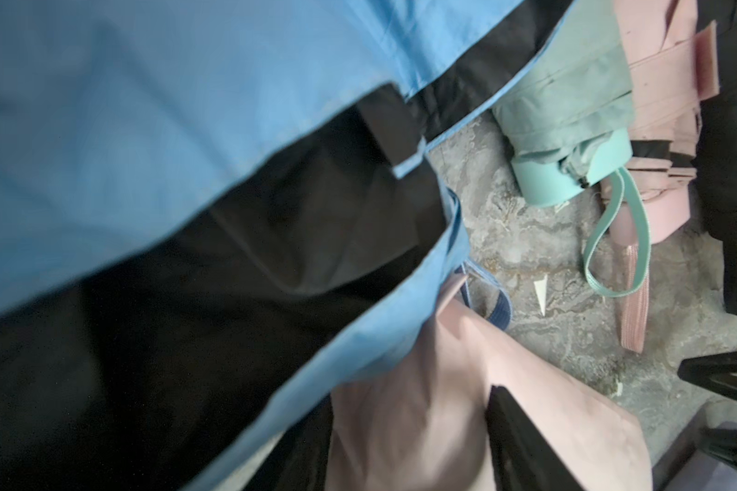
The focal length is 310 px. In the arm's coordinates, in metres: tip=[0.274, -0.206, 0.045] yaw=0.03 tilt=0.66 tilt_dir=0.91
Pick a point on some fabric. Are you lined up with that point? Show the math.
Fabric: pixel (736, 145)
Where the gripper would land, going straight down: (374, 363)
Error right in the picture ≈ 0.230 m
Error up in the picture ≈ 0.100 m
Picture right, in the arm's axes = (cos(yaw), sin(yaw)) = (cos(0.03), sin(0.03)) = (1.000, 0.030)
Picture up, in the arm's axes = (-sin(yaw), cos(yaw)) = (-0.030, 1.000)
Move = error right · picture right + error up · picture up = 0.230 · (1.000, 0.030) + 0.100 · (-0.030, 1.000) = (0.227, 0.107) m
Goal = tip + move = (0.274, -0.206) + (0.227, 0.107) = (0.501, -0.099) m
Distance to move = √(0.227² + 0.107²) = 0.251 m
Lined up (within 0.02 m)? 0.251 ≥ 0.02, so no
